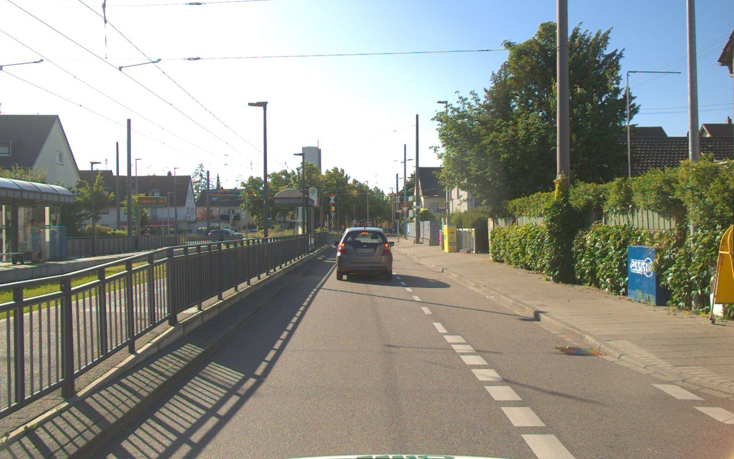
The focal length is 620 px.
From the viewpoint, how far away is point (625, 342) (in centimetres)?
793

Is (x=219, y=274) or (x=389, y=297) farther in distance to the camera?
(x=389, y=297)

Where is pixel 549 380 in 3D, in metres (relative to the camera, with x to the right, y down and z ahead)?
(1.81, 1.51, 6.34)

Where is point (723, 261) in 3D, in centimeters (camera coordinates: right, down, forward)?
(492, 48, 867)

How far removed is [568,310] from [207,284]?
19.8 ft

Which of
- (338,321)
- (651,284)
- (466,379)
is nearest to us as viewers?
(466,379)

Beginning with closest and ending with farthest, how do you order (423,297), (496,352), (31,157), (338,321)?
1. (496,352)
2. (338,321)
3. (423,297)
4. (31,157)

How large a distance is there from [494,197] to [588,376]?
19.4 meters

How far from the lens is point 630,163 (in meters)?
24.9

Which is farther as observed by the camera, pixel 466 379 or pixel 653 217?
pixel 653 217

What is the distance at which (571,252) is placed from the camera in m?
15.4

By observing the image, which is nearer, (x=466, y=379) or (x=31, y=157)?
(x=466, y=379)

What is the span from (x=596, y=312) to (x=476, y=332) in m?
2.52

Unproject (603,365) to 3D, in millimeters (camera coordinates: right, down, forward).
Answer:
(2591, 1497, 6936)

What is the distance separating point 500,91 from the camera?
25.6 meters

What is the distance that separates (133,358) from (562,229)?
38.1ft

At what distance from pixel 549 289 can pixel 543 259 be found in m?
4.23

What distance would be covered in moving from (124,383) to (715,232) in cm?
859

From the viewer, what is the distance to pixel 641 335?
27.1 ft

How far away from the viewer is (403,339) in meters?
8.54

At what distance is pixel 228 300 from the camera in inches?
425

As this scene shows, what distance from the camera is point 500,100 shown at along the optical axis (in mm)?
25360

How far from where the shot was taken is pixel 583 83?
23880 mm
